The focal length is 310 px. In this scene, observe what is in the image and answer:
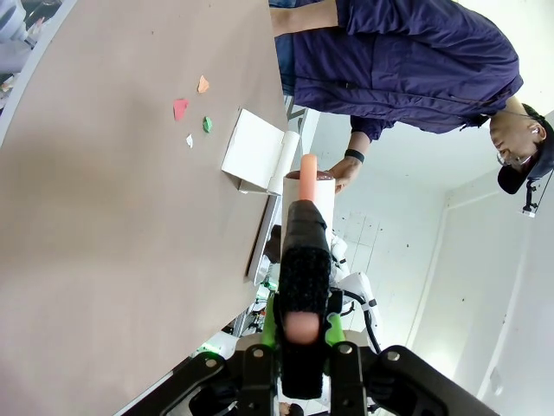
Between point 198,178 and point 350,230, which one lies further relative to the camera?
point 350,230

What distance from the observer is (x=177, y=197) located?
34.0cm

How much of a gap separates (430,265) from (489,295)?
4.632ft

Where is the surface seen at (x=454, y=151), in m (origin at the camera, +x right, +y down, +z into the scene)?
(1.793, -0.621, 2.790)

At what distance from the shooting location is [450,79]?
640mm

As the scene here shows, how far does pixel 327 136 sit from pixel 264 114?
325.6 centimetres

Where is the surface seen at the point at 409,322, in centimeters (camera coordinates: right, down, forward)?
(167.1, 138.0, 353.7)

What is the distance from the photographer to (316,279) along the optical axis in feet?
0.364

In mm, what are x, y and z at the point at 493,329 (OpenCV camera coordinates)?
(1731, 932, 1958)

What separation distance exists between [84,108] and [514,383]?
248.7 centimetres

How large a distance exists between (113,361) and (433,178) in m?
3.851

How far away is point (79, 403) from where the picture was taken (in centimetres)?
21.4

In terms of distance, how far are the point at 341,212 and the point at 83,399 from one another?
151.25 inches

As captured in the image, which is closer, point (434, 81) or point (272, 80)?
point (272, 80)

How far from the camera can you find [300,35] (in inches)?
27.91

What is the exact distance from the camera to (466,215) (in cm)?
305.6

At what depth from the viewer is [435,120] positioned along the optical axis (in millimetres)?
779

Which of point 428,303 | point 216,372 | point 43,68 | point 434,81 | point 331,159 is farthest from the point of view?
point 331,159

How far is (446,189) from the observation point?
142.07 inches

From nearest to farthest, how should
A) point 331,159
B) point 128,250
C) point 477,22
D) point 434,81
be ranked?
point 128,250, point 477,22, point 434,81, point 331,159

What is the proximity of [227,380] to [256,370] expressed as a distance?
11 millimetres

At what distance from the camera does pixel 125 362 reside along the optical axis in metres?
0.302

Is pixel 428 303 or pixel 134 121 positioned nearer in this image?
pixel 134 121
